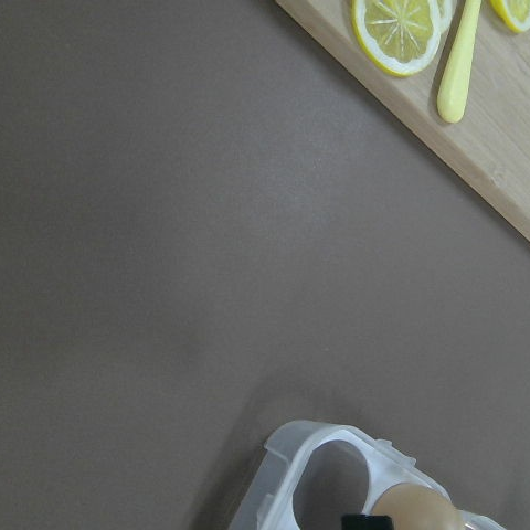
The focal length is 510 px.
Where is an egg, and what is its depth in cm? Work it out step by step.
Position in the image: (414, 507)
Edge pixels: (373, 506), (453, 506)
Size in pixels = 453 − 373 = 80 px
Physical size ≈ 3.6 cm
Depth = focal length × physical size / size in pixels = 510 × 3.6 / 80 = 22.9 cm
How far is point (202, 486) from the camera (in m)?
0.22
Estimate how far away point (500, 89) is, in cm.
35.3
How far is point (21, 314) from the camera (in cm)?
19.0
